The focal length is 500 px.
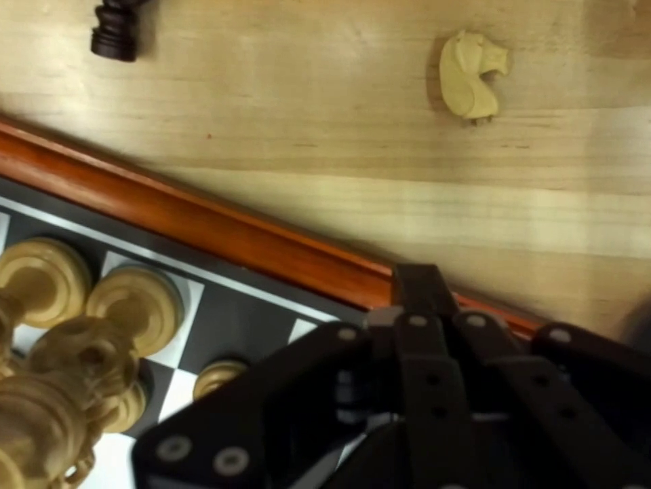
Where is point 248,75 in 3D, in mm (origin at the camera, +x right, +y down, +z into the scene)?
(-30, -67, 198)

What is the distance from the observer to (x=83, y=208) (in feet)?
0.64

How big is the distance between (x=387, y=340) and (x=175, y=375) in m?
0.12

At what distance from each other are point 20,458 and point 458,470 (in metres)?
0.09

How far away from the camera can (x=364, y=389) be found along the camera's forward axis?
0.399ft

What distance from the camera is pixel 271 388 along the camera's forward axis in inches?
3.89

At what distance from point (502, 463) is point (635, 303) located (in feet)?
0.58

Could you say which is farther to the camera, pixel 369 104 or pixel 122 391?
pixel 369 104

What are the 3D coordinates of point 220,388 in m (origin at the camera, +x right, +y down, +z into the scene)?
(-0.021, 0.029, 0.099)

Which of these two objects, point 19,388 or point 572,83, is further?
point 572,83

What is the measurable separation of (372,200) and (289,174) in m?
0.04

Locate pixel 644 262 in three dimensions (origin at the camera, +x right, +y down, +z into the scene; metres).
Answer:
(0.138, 0.008, 0.214)

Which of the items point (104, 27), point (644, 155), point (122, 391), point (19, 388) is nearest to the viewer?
point (19, 388)

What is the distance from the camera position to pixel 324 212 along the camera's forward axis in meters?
0.21

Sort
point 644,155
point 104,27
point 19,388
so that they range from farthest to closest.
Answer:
point 644,155, point 104,27, point 19,388

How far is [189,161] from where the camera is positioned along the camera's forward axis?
207 mm

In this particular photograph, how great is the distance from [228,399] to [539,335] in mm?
75

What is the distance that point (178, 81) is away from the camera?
199mm

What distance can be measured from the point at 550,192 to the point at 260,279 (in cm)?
12.5

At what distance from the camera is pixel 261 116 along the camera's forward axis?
0.661 ft

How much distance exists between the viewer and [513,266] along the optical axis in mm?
216

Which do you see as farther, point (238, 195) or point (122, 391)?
point (238, 195)

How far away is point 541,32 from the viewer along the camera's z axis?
0.19m
